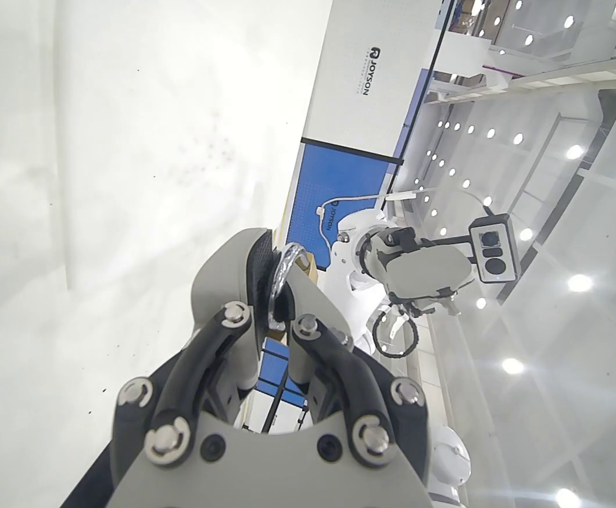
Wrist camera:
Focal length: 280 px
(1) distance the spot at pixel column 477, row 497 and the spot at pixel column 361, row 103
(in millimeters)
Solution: 7302 millimeters.
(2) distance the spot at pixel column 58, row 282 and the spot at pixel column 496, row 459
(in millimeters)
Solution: 7762 millimeters.
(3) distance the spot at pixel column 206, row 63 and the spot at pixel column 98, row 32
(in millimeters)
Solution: 108 millimeters.
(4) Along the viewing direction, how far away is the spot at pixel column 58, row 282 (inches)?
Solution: 5.9 inches.
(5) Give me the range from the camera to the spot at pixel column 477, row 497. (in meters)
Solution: 5.318 meters.
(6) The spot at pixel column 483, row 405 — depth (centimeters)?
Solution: 599.2 centimeters.
